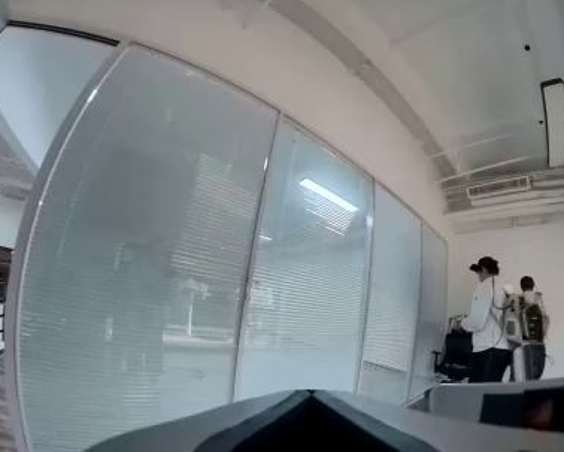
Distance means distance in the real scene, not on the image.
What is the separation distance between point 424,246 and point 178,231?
2.986 meters

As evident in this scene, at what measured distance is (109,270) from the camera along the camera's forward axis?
94.5 centimetres

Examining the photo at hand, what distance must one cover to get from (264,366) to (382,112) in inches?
123.87

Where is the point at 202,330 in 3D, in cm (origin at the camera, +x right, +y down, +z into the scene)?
(-44.8, 55.0, 110.9)

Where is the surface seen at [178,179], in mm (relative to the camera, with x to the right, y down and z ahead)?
(-569, -267, 1226)

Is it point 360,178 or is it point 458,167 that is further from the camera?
point 458,167

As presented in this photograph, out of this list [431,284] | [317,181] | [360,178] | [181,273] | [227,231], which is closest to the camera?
[181,273]

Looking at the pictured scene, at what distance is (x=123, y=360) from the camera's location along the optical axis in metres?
0.861

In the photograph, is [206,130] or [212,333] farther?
[206,130]

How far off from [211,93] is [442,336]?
14.084ft

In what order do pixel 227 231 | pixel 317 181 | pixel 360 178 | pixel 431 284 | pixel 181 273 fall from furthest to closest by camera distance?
pixel 431 284, pixel 360 178, pixel 317 181, pixel 227 231, pixel 181 273

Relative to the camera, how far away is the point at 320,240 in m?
1.699

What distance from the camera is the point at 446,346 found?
2676 millimetres

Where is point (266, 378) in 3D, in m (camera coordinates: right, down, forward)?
(-0.120, 0.957, 1.219)

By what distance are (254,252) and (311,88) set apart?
1.618 metres

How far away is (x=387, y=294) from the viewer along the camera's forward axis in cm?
207.0

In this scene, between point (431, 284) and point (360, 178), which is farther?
point (431, 284)

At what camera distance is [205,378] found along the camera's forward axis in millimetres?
1038

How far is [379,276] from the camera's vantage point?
2049 mm

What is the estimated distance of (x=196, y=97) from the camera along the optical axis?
54.26 inches

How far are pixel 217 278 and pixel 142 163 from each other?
2.438 feet

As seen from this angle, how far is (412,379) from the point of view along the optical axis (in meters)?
2.158

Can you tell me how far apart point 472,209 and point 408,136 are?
1.715m
